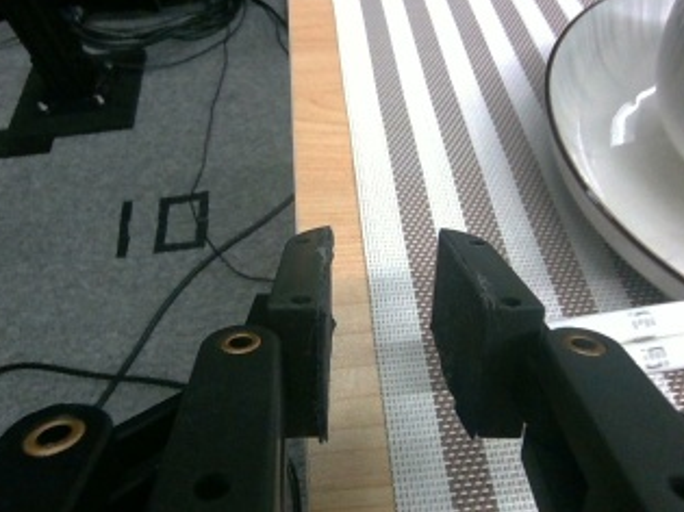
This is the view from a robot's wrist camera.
whether point <394, 111> is farther from the viewer than point <55, 103>
Return a boolean.
false
What's the camera's distance to point <370, 313>? Report lengths in inches.
Judging by eye, point <370, 313> is 5.9 in from the camera.
From this vantage point, how far off is point <570, 72>? Report lengths in inches.
Point <570, 72> has a depth from the camera of 6.6 in.
how far point <570, 72> from point <55, 103>
Report lengths in inches.
The distance separating point <570, 72> and point <55, 103> is roughly 54.7 in.
Depth estimate for point <5, 267>, please. Report lengths in inches.
The estimated depth of point <5, 267> from the camera is 37.8 in.
